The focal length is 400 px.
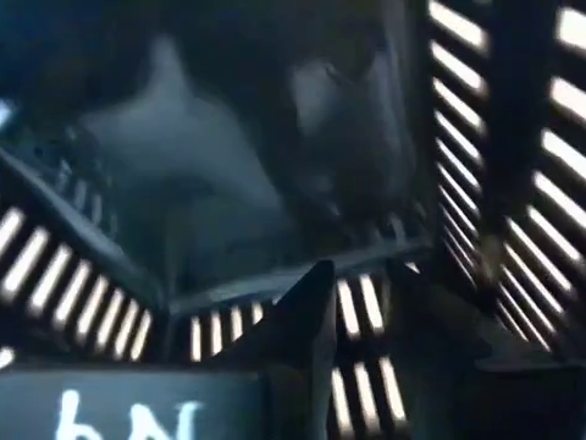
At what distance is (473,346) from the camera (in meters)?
0.06

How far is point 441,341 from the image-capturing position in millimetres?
65

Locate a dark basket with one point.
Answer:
[291, 146]

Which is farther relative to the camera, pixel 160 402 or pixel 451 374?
pixel 451 374

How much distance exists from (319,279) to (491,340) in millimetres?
40

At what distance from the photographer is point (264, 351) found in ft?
0.20

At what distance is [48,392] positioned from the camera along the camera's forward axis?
3.5cm

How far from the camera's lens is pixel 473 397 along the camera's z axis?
0.177 feet

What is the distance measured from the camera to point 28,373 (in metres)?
0.04

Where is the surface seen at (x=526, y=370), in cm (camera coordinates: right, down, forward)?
(3.0, 1.9, 4.8)

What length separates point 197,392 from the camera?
0.03m

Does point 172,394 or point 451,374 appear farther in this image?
point 451,374

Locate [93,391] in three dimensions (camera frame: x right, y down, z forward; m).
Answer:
(-0.017, 0.015, 0.035)

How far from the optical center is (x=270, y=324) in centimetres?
7.0

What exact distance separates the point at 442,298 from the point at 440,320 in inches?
0.45

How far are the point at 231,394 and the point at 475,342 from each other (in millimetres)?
45
